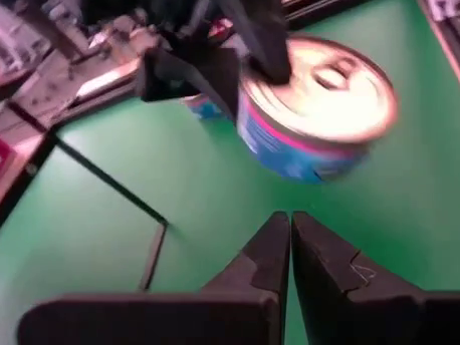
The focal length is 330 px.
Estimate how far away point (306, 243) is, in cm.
8.1
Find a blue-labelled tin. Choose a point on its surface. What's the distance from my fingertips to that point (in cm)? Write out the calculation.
Where the fingertips would meet: pixel (290, 224), depth ≈ 11.0 cm
Blue-labelled tin: pixel (311, 122), depth ≈ 15.4 cm
Ahead = object depth − fingertip depth = 15.4 − 11.0 = 4.4 cm
Right of the fingertips ≈ 1.4 cm
Down from the fingertips ≈ -4.0 cm
Straight-line distance = √(ahead² + right² + down²) = √(4.4² + 1.4² + (-4.0)²) = 6.1 cm
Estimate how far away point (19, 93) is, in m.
4.311
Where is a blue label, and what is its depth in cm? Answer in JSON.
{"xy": [309, 165], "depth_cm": 16.5}
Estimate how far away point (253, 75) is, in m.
0.169
